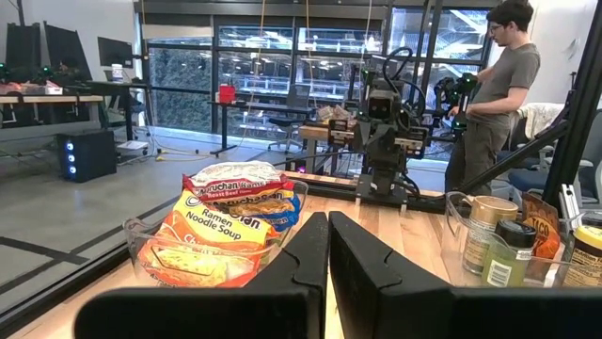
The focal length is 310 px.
Input: Which one is more in the foreground, point column 528, row 187 or point column 308, row 41?
Output: point column 528, row 187
Input: Which is closer: point column 300, row 266, point column 254, row 56?
Output: point column 300, row 266
Input: closer to camera: point column 34, row 278 or point column 451, row 56?
Output: point column 34, row 278
Input: Distance from point column 451, row 56 to point column 254, row 56 in meters? Number only.
Output: 3.01
Input: If I drew a straight line from point column 34, row 278 to point column 528, row 187, how long would it be in meters? Number only.
Output: 3.29
Input: distance from camera to point column 79, row 306 in meters? Number only.
Output: 0.35
Input: What is the true 3D distance from point column 308, row 41 to point column 300, row 266 in meters? Number only.
Output: 5.12
